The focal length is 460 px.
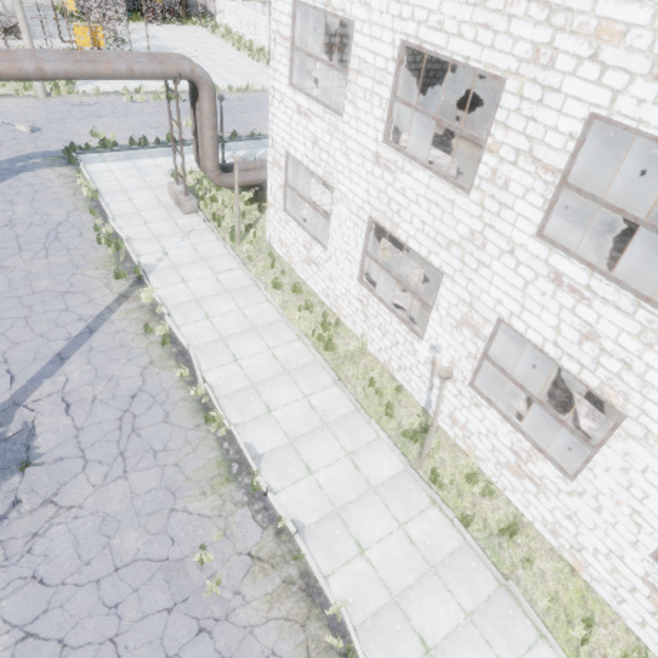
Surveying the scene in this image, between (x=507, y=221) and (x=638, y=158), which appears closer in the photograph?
(x=507, y=221)

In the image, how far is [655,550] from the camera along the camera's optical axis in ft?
25.3

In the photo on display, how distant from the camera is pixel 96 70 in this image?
1403 centimetres

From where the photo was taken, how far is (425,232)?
10180 millimetres

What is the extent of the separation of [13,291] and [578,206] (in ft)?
53.2

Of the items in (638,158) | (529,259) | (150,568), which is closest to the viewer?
(529,259)

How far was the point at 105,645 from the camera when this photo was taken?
7.82 m

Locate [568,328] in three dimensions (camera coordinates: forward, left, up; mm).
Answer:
(7833, -4253, 21)

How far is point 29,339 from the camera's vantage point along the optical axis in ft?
41.5

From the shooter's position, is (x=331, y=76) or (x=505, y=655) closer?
(x=505, y=655)

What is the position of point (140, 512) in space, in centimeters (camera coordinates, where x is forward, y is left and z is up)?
(948, 371, -365)

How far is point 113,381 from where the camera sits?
39.0 ft

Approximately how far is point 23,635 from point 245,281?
10.4 metres

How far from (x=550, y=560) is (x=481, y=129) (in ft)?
45.4

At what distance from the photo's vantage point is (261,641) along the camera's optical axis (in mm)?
8014

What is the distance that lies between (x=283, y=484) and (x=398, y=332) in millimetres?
4791

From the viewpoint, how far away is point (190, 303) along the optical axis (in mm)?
14401

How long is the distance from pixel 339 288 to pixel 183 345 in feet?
15.8

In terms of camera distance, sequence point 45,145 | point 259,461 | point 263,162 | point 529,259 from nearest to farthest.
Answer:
point 529,259 → point 259,461 → point 263,162 → point 45,145

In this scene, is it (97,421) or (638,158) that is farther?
(638,158)

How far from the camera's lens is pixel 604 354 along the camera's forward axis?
24.3 feet

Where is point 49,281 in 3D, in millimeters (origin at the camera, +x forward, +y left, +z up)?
(14508, 8462, 1488)

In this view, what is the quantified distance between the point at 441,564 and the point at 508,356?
6.60m
